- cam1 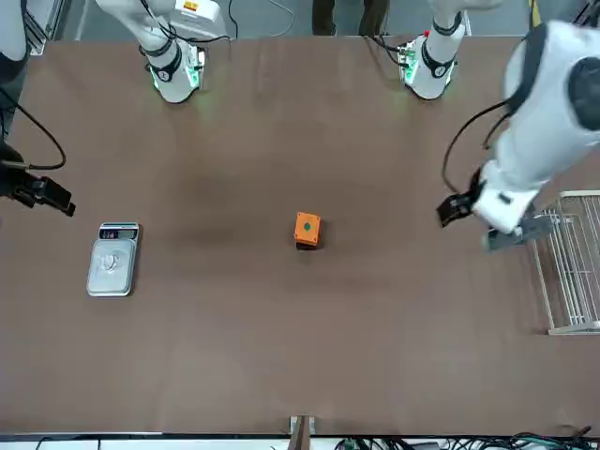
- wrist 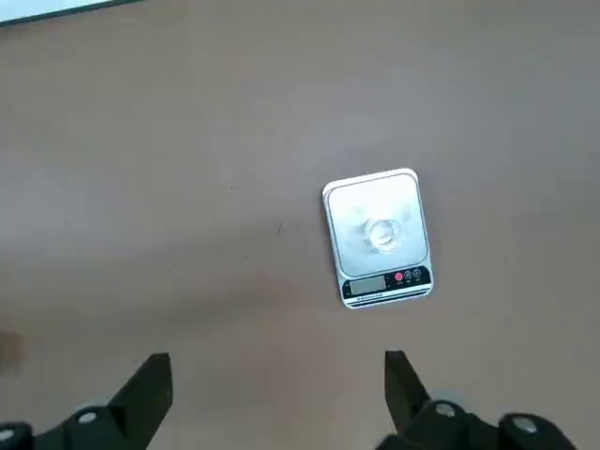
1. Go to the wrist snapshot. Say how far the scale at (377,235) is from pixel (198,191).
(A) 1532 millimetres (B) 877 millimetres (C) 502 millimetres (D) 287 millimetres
D
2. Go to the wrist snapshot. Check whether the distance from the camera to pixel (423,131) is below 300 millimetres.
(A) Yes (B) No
B
